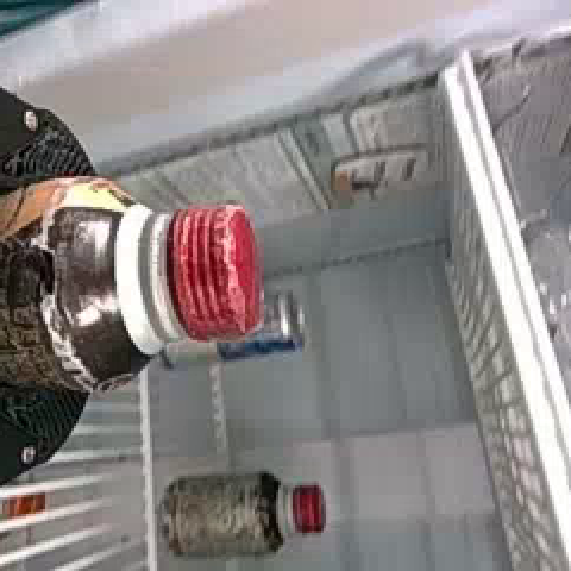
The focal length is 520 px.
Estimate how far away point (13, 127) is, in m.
0.14
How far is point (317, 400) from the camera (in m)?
0.58
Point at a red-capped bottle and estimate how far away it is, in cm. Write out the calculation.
Position in the image: (34, 286)
Endpoints: (46, 182), (46, 386)
Span in pixels = 386 - 182 = 204 px
True span ≈ 5.4 cm
Distance from the camera = focal length * true span / span in pixels = 520 * 5.4 / 204 = 13.8 cm
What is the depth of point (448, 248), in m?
0.54
